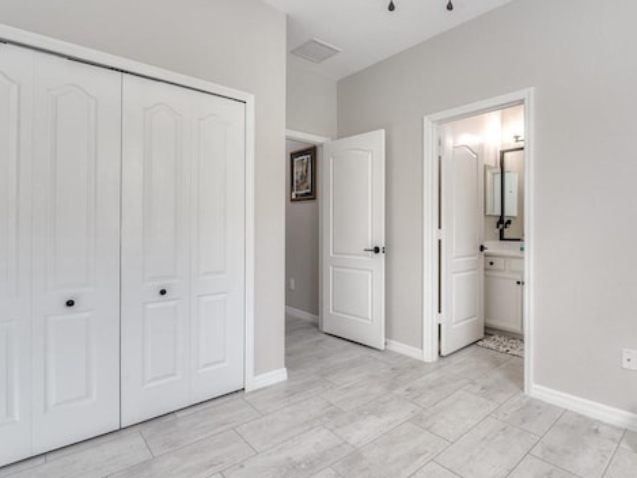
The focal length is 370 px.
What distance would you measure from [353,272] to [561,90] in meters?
2.30

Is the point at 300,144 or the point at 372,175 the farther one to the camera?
the point at 300,144

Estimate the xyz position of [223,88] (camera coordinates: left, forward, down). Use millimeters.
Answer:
(642, 2540, -1034)

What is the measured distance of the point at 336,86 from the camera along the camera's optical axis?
4.09 metres

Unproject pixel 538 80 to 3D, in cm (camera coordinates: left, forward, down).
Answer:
(-153, 239, -110)

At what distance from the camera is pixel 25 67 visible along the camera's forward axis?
1.92 metres

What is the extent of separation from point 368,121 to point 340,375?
2.44 m

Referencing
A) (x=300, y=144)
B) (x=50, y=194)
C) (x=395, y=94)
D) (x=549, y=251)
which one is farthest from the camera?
(x=300, y=144)

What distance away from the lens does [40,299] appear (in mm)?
2002

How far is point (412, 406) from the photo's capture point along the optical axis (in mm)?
2443

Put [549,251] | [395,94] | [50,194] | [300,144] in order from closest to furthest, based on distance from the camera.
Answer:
[50,194] < [549,251] < [395,94] < [300,144]

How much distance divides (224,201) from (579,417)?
2.68m

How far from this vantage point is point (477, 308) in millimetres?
3640

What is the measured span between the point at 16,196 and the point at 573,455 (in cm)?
311

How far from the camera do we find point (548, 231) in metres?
2.39

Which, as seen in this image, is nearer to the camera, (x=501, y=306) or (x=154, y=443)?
(x=154, y=443)

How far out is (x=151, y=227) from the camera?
2.33 meters

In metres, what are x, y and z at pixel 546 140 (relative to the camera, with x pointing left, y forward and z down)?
(-1.56, 2.37, -0.67)

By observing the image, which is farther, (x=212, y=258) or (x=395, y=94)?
(x=395, y=94)

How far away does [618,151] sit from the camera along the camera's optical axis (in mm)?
2061

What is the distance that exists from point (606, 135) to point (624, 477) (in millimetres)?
1842

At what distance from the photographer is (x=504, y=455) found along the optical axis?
6.20 ft

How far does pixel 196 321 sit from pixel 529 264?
2.31 m
